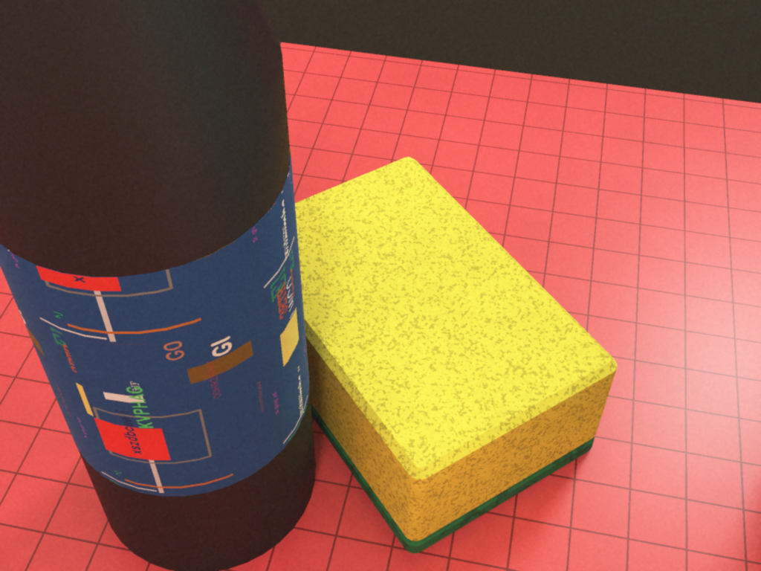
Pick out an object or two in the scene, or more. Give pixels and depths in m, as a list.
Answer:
- sponge (437, 355): 0.248 m

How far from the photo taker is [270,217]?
0.585 ft

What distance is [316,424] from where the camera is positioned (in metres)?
0.282

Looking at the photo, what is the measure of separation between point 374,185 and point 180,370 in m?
0.120

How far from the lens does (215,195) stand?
0.529 feet

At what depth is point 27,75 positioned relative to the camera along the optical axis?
141 mm

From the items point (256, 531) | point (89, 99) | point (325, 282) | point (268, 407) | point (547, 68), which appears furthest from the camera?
point (547, 68)

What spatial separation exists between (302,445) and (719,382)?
134 mm

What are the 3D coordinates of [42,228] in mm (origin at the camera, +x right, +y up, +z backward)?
(-56, 9, -159)

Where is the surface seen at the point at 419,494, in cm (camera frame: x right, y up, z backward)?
(0.9, -5.1, -23.1)

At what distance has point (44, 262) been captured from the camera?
16.6 cm

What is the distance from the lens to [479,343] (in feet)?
0.823

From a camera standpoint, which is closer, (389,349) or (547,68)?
(389,349)

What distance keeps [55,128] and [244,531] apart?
130 mm

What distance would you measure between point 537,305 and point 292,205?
9.4cm

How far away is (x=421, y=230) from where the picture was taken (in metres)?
0.279

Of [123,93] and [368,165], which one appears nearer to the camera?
[123,93]

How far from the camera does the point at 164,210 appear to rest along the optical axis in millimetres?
157
